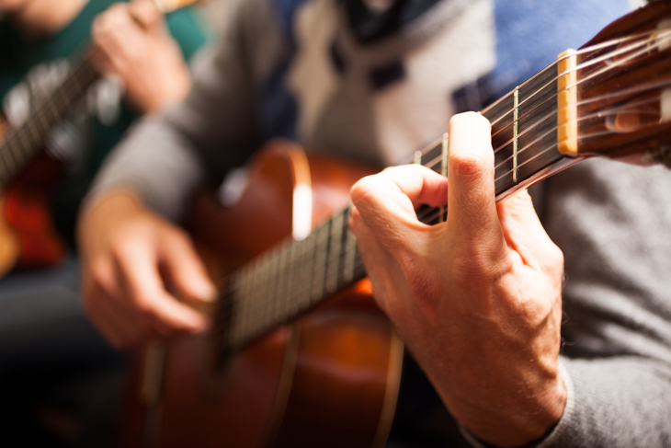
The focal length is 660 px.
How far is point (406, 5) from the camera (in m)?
0.543
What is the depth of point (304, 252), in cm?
49.0
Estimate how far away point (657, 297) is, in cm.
39.0
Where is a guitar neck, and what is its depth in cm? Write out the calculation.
Location: (336, 244)
Opposite edges: (218, 329), (554, 111)
Size in pixels = sqrt((554 - 218)^2 + (329 - 111)^2) = 401 px
Physical size: about 28.0 cm
Distance from the camera = focal length * physical size / size in pixels = 660 * 28.0 / 401 = 46.1 cm
